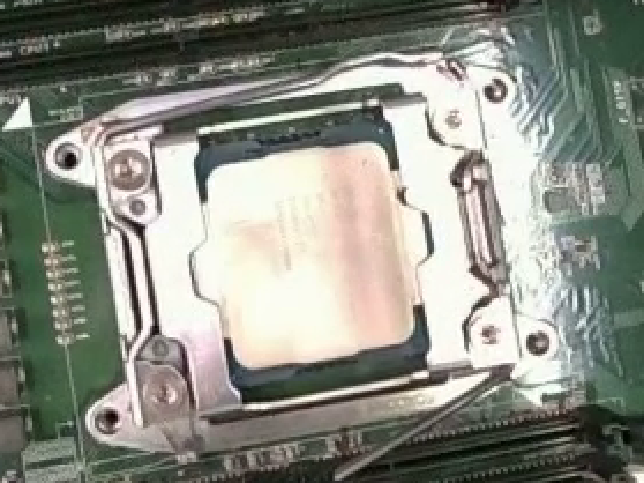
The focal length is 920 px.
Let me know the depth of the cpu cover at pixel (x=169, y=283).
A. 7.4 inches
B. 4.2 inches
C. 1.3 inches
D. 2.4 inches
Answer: A
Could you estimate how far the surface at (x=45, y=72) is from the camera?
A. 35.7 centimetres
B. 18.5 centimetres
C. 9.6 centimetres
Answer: B
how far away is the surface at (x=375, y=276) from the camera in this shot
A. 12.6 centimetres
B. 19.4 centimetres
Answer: B
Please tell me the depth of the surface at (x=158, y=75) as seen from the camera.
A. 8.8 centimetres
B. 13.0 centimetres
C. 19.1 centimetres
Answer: C
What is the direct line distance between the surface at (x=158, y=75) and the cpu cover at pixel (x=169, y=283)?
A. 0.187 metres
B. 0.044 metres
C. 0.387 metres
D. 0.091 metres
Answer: B
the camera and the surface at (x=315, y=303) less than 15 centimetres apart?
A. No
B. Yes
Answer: A
